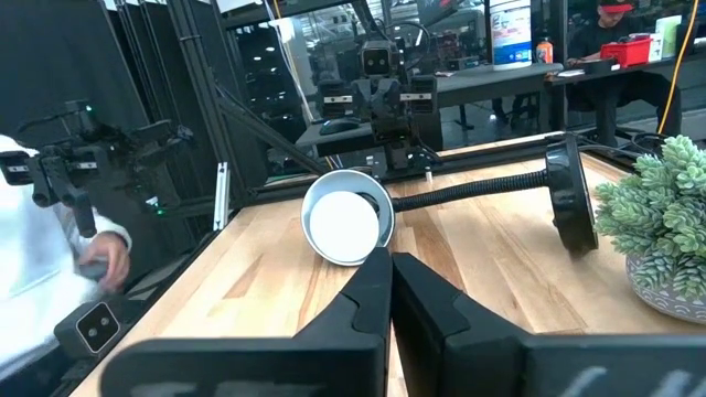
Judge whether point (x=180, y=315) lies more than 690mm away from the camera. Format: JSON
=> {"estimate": false}
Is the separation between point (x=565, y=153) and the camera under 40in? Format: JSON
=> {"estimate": true}
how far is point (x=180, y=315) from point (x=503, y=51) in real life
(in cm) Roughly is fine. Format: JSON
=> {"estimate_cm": 103}
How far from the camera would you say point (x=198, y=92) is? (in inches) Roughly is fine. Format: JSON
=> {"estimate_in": 28}
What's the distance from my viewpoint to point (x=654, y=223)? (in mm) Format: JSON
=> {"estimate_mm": 265}
